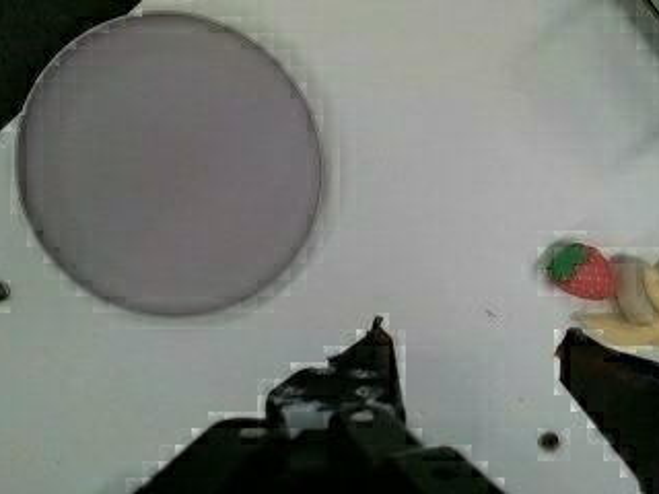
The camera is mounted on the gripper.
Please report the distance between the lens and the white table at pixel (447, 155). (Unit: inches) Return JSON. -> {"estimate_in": 20.4}
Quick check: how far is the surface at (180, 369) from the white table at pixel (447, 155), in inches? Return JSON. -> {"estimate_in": 11.0}
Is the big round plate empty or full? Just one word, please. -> Empty
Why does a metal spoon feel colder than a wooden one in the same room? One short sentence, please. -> Metal conducts heat away from your hand faster than wood does.
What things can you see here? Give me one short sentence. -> I can see a round grey plate, a red strawberry, some yellow and beige banana-like pieces, and black gripper parts on a white surface.
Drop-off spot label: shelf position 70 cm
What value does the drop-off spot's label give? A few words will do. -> Shelf position 70 cm
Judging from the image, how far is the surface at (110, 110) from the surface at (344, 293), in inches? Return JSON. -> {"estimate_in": 8.9}
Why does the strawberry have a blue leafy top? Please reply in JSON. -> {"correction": "The strawberry's leafy top is green, not blue."}
